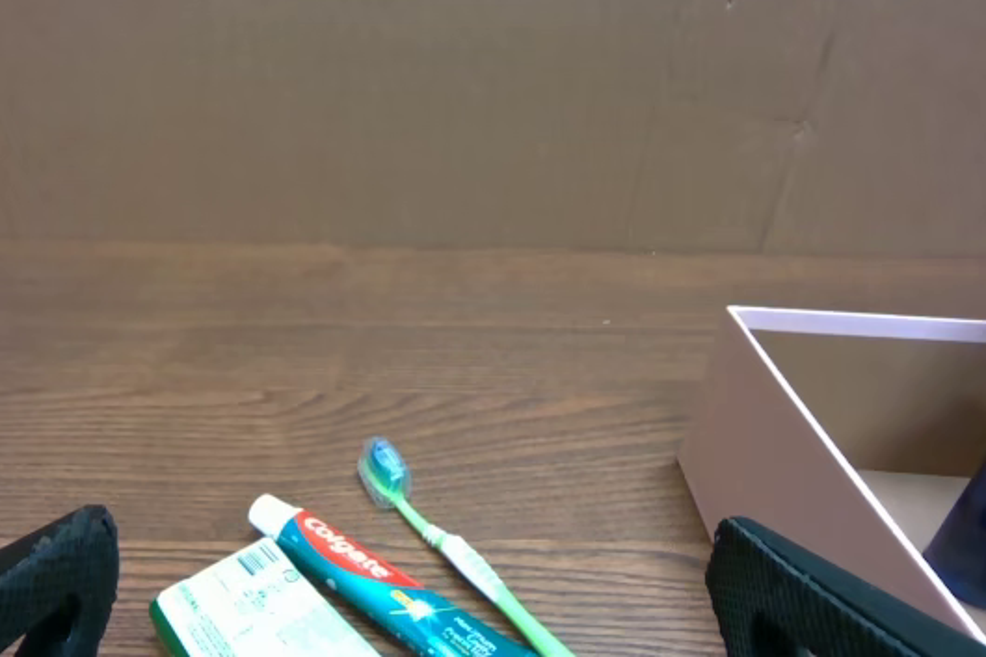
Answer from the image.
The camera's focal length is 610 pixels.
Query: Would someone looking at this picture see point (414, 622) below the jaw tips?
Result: Yep.
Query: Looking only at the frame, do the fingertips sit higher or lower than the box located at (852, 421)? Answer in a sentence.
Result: In the frame, the fingertips appear lower than the box located at (852, 421).
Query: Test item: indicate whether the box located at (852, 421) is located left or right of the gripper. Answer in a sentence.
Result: From the hand's current position, the box located at (852, 421) is to the right.
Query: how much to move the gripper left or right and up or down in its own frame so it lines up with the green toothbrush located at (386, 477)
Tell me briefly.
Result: Shift 1.6 cm to the left and 14.0 cm down.
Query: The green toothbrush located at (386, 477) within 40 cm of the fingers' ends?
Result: yep
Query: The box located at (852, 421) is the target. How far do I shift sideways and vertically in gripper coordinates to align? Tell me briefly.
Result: Go 24.4 cm to the right and 12.4 cm down.
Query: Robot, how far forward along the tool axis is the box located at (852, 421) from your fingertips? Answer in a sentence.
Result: Along the gripper's pointing direction, the box located at (852, 421) lies ahead of the fingertips by 20.7 cm.
